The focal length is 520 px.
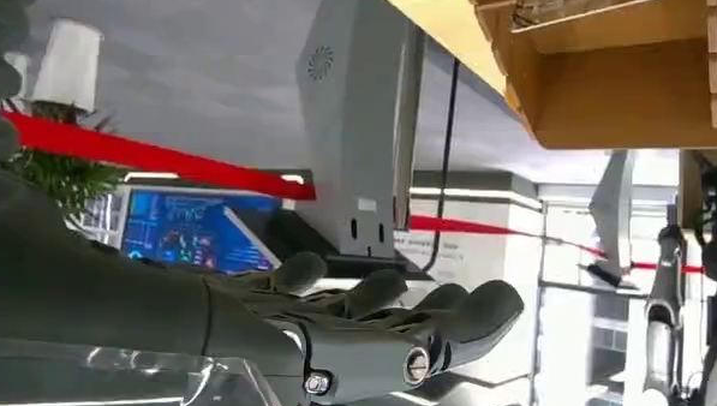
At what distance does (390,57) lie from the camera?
1.38 meters

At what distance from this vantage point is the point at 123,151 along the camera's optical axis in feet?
3.23

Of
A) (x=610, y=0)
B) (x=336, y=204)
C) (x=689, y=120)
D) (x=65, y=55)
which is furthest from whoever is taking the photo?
(x=65, y=55)

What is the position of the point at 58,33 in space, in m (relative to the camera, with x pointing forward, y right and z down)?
(2.762, -1.624, -0.920)

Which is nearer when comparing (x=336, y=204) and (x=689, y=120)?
(x=689, y=120)

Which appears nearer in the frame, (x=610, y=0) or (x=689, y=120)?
(x=610, y=0)

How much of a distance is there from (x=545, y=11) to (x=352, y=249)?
1.12m

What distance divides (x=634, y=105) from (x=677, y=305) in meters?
1.93

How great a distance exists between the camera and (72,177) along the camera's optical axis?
9.099ft

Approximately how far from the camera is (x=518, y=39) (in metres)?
0.29

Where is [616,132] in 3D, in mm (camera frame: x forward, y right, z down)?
(290, 146, -40)

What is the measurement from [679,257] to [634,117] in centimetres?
200.8

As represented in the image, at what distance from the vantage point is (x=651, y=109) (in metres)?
0.28

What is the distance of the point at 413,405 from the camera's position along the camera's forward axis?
6.08 m

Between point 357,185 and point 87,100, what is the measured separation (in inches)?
87.64

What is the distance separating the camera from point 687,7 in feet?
0.83

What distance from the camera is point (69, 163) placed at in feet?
9.08

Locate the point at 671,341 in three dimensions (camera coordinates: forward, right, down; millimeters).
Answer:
(1860, 1121, 496)

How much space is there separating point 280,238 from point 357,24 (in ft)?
1.84

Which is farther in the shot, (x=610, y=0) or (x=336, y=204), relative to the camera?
(x=336, y=204)

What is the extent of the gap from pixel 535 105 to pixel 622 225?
3.94 metres

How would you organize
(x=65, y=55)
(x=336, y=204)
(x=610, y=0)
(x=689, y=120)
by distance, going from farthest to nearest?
(x=65, y=55)
(x=336, y=204)
(x=689, y=120)
(x=610, y=0)

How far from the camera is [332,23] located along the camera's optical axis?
1320 millimetres
